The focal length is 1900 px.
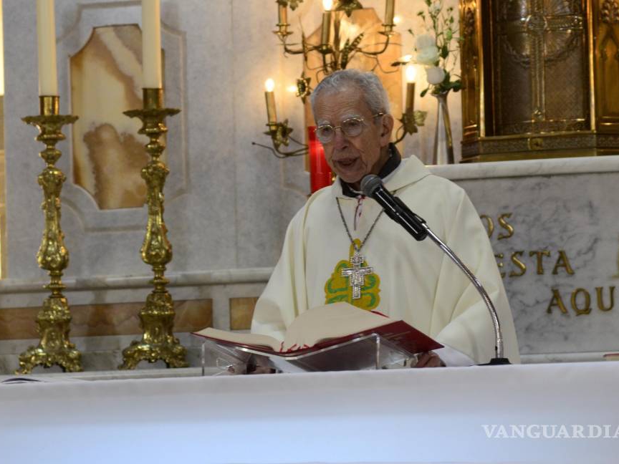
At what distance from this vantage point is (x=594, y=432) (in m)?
2.77

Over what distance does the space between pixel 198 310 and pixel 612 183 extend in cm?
259

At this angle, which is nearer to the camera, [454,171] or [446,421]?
[446,421]

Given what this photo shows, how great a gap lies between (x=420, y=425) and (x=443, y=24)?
21.6 feet

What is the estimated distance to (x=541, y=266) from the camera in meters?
7.52

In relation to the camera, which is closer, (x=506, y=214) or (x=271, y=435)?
(x=271, y=435)

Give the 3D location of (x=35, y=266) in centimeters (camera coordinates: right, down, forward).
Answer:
(-143, 18, 995)

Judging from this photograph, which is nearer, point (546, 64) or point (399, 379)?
point (399, 379)

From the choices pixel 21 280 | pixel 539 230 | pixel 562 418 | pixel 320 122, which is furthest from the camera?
pixel 21 280

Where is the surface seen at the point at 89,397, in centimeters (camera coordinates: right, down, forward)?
(-35, 27, 306)

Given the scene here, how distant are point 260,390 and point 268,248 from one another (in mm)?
6819

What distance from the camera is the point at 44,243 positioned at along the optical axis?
325 inches

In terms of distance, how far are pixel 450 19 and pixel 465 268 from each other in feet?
16.4

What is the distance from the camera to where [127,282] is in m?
9.36

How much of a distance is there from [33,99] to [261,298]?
4380 millimetres

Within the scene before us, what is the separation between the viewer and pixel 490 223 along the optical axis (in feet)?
24.8

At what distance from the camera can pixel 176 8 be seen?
9.92 m

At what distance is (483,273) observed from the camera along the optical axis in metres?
5.37

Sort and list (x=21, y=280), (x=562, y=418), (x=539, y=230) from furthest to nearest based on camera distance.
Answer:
(x=21, y=280) > (x=539, y=230) > (x=562, y=418)

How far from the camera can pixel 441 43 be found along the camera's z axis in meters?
9.39

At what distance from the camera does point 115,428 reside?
3006 millimetres

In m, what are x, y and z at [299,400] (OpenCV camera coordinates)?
(-0.02, 0.26, 2.96)

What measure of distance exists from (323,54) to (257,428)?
6.01 metres
